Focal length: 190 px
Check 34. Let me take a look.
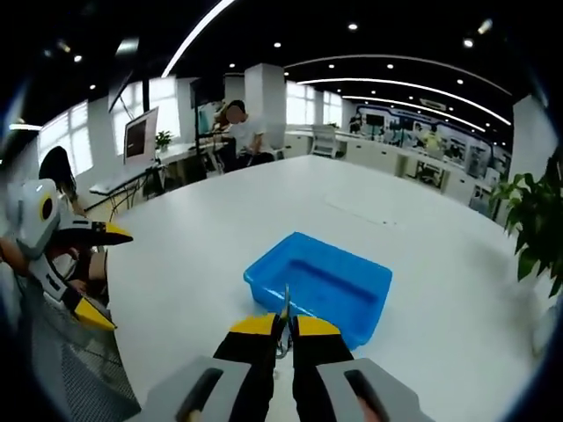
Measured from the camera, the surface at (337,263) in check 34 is 26.7 centimetres away.
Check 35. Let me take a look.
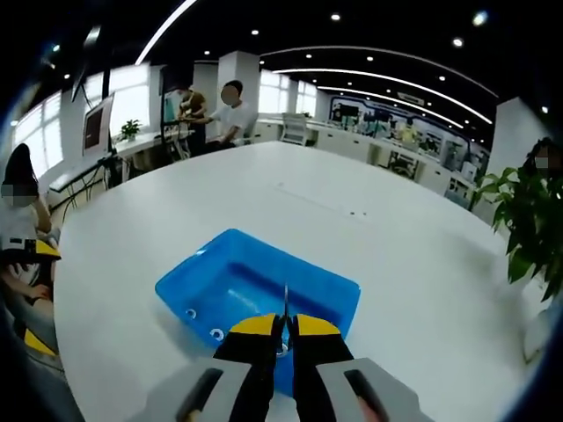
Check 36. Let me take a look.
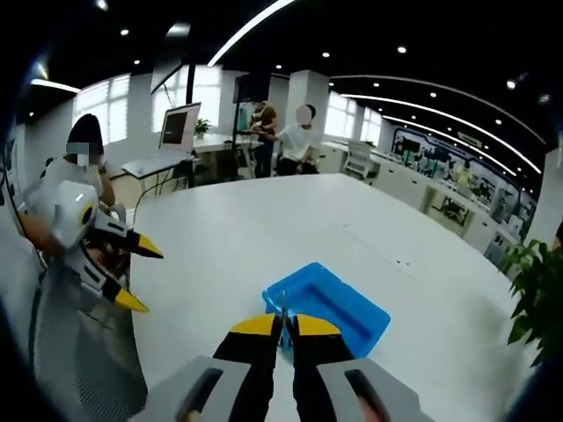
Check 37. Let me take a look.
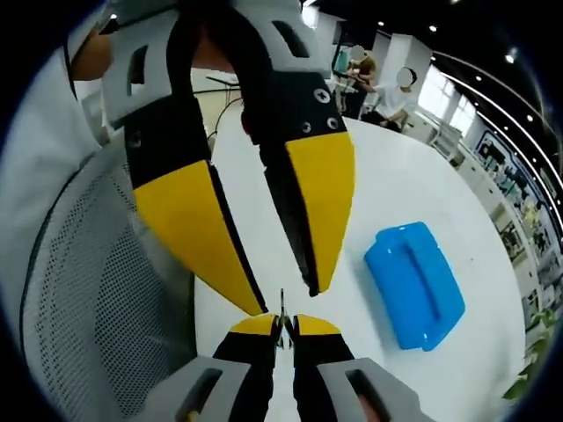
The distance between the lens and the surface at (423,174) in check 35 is 180.8 centimetres.
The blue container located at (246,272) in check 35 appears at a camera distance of 22.9 centimetres.
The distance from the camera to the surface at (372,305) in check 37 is 20.5 centimetres.
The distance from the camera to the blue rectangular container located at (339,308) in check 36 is 28.9 centimetres.
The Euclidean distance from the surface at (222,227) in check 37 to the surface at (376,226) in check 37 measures 29.0 centimetres.
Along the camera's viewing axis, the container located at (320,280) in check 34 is 27.7 centimetres out.
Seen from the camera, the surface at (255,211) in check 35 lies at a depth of 36.7 centimetres.
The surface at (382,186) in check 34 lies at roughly 67.9 centimetres from the camera.
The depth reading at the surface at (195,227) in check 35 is 30.9 centimetres.
